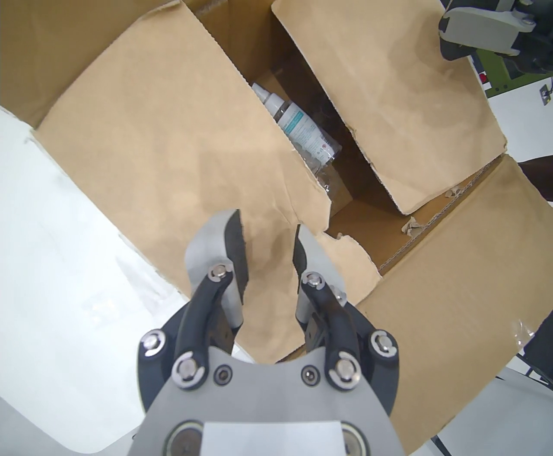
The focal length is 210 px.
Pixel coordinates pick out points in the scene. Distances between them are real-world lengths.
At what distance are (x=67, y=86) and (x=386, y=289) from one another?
26.3cm

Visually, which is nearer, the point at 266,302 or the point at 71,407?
the point at 266,302

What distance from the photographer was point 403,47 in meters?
0.161

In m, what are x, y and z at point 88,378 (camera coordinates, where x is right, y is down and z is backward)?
(-0.280, 0.230, -0.294)

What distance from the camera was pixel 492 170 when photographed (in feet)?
0.581

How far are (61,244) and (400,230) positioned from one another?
413 mm

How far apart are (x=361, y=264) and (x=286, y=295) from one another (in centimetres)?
6.0

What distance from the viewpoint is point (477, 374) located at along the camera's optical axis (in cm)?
14.6

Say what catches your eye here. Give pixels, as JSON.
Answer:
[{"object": "clear plastic bottle", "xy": [298, 129]}]

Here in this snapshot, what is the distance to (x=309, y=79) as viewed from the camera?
28.4 centimetres

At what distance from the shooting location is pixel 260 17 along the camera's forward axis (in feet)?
0.549

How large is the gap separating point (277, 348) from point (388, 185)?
0.588 feet

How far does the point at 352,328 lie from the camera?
71 mm

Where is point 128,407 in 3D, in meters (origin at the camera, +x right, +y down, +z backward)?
(-0.229, 0.290, -0.311)

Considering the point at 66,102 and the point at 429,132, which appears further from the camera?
the point at 429,132

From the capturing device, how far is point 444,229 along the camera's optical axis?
0.560 ft

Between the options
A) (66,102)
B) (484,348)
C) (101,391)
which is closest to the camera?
(66,102)

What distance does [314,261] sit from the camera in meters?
0.103
